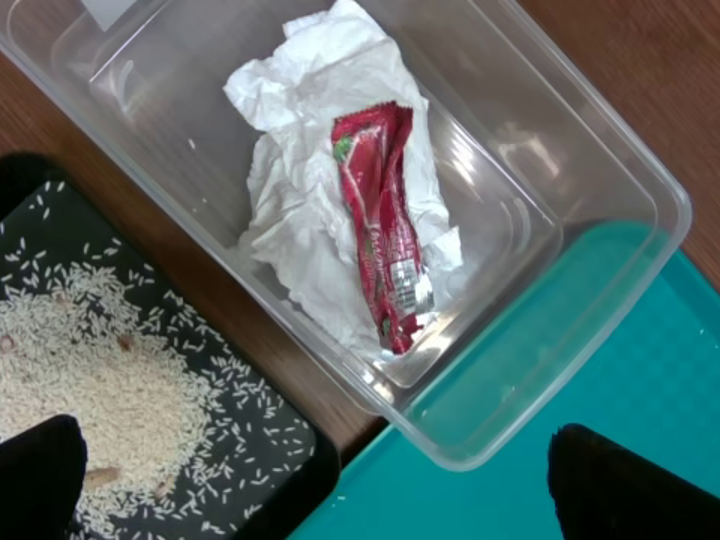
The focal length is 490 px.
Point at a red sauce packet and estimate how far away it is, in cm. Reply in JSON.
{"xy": [369, 132], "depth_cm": 27.3}
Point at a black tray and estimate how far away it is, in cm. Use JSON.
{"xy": [20, 203], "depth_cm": 30.2}
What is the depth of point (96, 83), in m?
0.31
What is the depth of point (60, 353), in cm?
30.5
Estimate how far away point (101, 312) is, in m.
0.31
